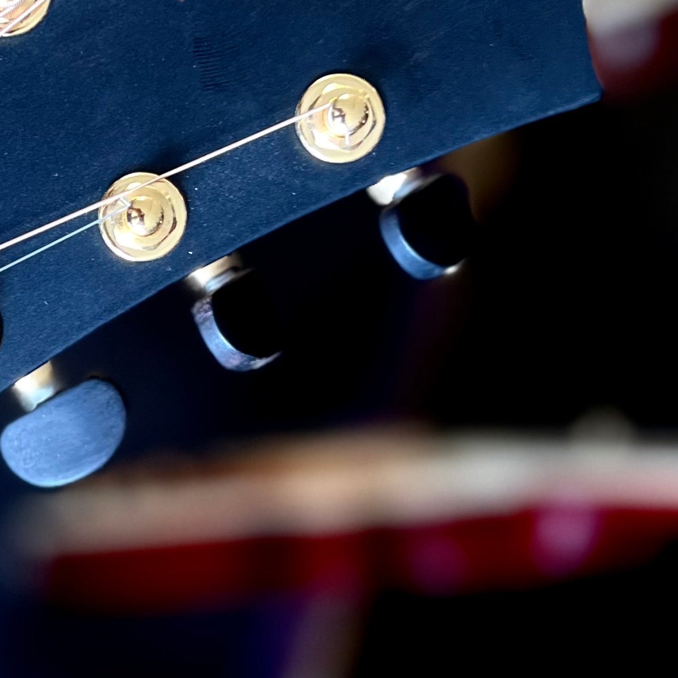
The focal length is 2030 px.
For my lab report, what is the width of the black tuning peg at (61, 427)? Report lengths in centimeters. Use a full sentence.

A gripper closing on the black tuning peg at (61, 427) needs an opening of about 2.1 cm.

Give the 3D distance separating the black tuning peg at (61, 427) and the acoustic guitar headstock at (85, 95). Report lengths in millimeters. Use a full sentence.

Measured in 3D, the distance from the black tuning peg at (61, 427) to the acoustic guitar headstock at (85, 95) is 52 mm.

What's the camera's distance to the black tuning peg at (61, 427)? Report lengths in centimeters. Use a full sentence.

The range from the camera to the black tuning peg at (61, 427) is 31.8 cm.

